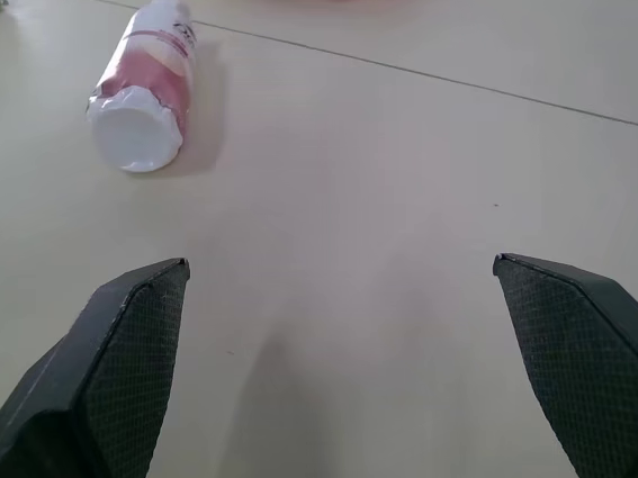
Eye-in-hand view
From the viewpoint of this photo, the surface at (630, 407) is 6.2 centimeters away.
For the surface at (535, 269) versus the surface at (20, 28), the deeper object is the surface at (20, 28).
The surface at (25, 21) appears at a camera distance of 31.4 centimeters.
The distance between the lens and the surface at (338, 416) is 11.5 centimeters.
